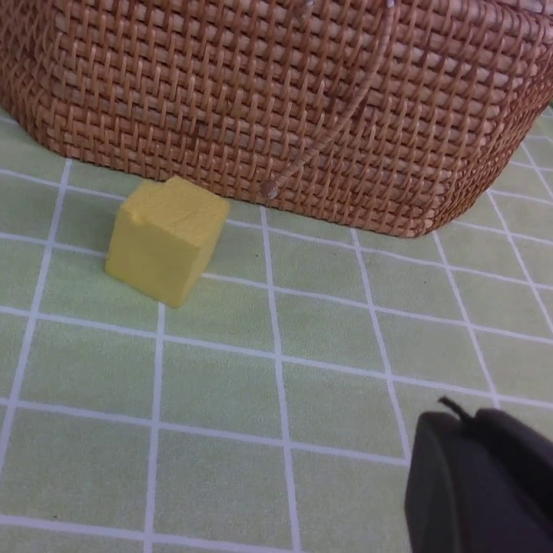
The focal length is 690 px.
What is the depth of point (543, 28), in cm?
25.8
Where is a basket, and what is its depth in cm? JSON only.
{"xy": [283, 100], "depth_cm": 28.2}
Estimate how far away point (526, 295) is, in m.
0.373
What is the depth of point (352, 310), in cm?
31.5
